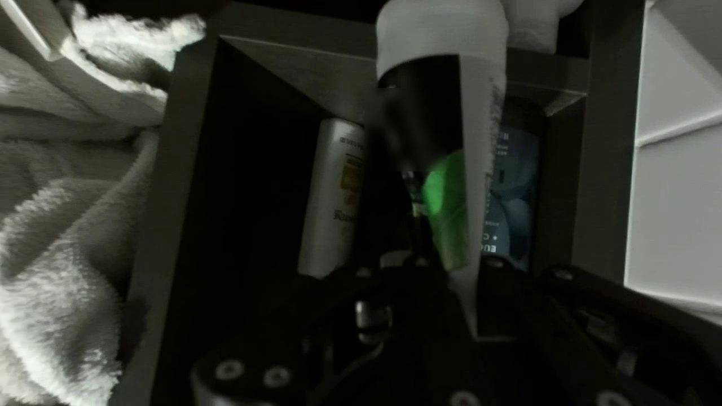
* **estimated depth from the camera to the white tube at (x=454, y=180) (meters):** 0.120
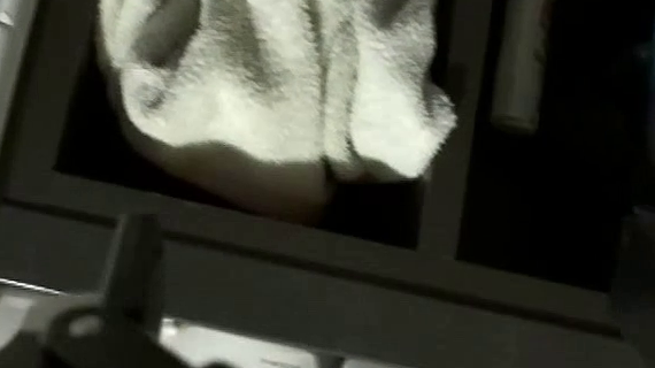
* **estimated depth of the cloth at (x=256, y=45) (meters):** 0.415
